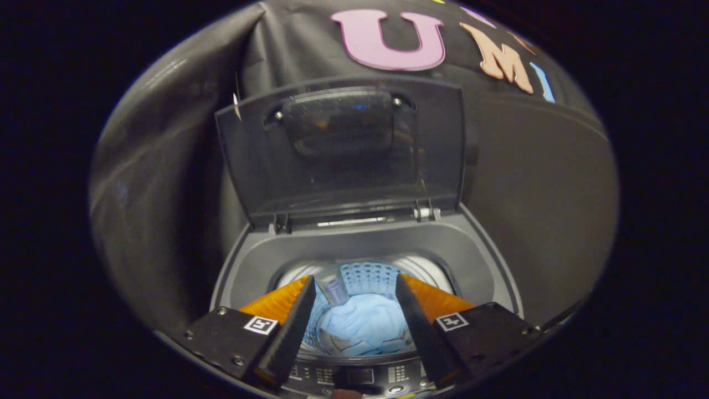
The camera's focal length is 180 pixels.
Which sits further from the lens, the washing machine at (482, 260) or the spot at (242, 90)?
the spot at (242, 90)
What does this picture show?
A fisheye view shows a gripper with two fingers reaching toward an open top-loading washing machine that has light blue items inside, with colourful letters on a dark backdrop behind it.
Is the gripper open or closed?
Open
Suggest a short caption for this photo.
Gripper over an open top-loading washer
